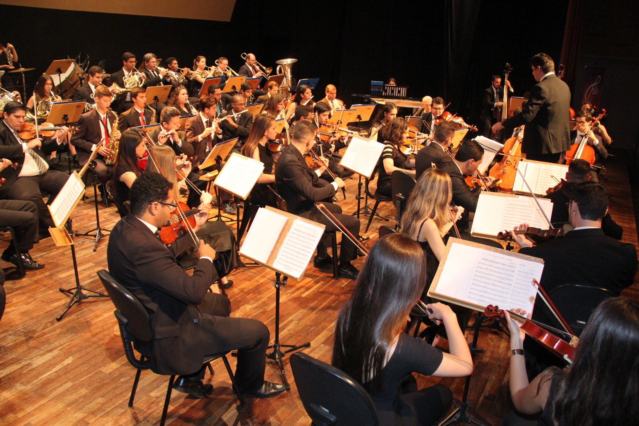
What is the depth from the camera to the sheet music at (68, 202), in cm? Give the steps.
Opposite edges: (81, 179), (52, 220)
True span parallel to the image plane ≈ 34.0 cm
Apparent span = √((81 - 52)² + (220 - 179)²) = 50 px
Focal length ≈ 470 px
Depth = focal length · true span / apparent span = 470 · 34.0 / 50 = 319.6 cm
